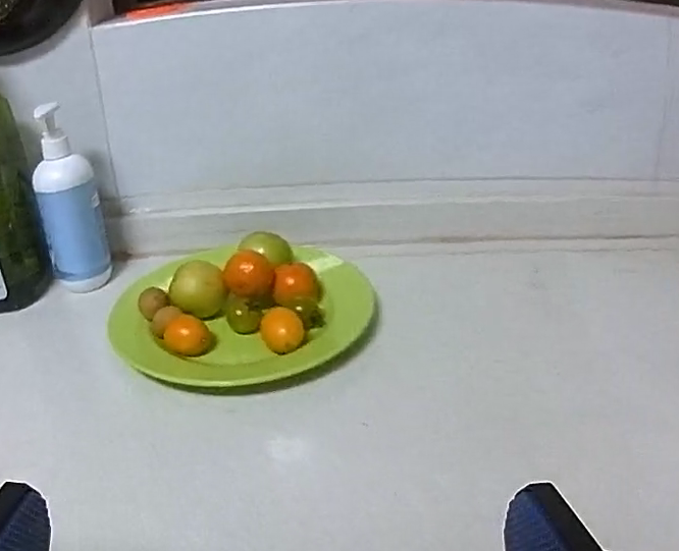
(1) Camera distance of pixel (325,269)? Give it in inches. Number only.
Solution: 22.4
(2) checking depth order, pixel (88,94) or pixel (420,511) nearer the camera?
Solution: pixel (420,511)
(3) Quick one: depth of pixel (224,12)? Give it in inches. Number only.
Solution: 21.8
